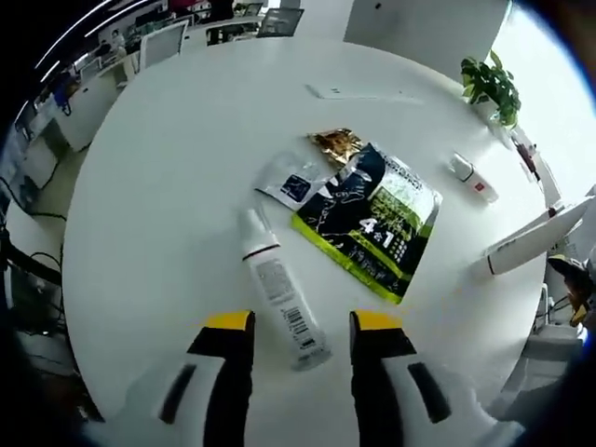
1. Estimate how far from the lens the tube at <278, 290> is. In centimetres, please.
11.5 centimetres
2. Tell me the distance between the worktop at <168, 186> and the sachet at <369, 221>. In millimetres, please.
205 millimetres
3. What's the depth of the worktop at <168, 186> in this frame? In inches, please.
6.6 inches
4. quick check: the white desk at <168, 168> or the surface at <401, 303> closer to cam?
the surface at <401, 303>
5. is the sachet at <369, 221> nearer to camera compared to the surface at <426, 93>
yes
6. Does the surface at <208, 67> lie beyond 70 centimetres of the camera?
no
